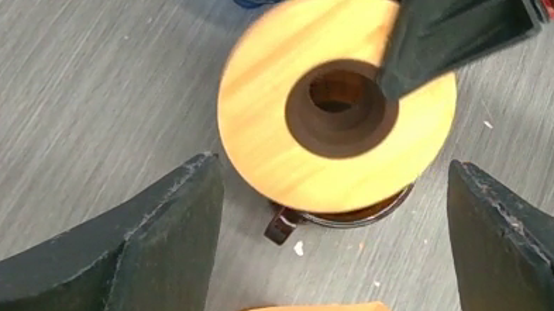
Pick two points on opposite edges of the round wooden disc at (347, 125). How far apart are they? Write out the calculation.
Actual size ~ 11.4 cm
Endpoints: (262, 19), (399, 190)
Size in pixels = sqrt((399 - 262)**2 + (190 - 19)**2) = 219 px
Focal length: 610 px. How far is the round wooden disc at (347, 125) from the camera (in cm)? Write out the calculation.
Depth = focal length * actual size / size in pixels = 610 * 11.4 / 219 = 31.8 cm
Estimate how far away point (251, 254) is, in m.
0.433
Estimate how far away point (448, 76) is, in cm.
30.5
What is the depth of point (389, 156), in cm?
31.3
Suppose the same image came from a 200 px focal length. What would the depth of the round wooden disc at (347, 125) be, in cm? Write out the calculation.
Depth = focal length * actual size / size in pixels = 200 * 11.4 / 219 = 10.4 cm
